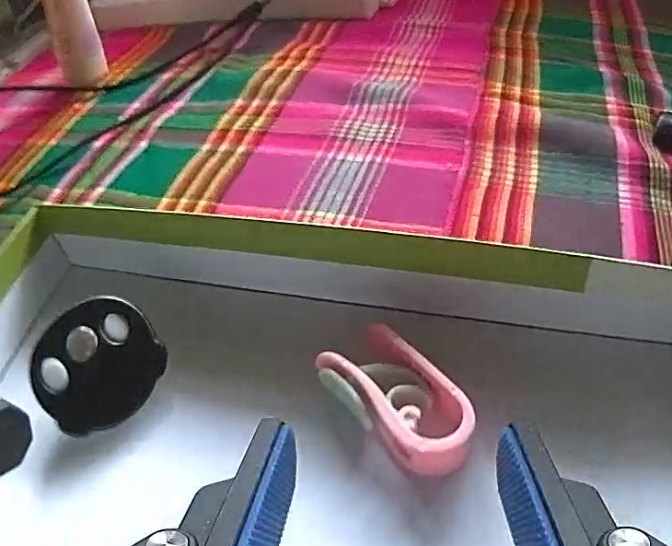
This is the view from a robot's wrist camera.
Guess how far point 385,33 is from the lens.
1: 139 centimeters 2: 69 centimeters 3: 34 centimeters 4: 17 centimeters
3: 34 centimeters
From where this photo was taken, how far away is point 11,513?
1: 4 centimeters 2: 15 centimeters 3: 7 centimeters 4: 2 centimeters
2: 15 centimeters
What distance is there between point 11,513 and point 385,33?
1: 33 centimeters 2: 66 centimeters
1: 33 centimeters
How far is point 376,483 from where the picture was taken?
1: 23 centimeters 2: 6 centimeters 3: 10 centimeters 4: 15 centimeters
4: 15 centimeters
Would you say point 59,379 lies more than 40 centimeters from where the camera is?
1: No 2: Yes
1: No
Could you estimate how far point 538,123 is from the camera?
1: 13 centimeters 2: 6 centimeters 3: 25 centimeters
3: 25 centimeters
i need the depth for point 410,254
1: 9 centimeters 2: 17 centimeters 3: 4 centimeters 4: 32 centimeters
2: 17 centimeters
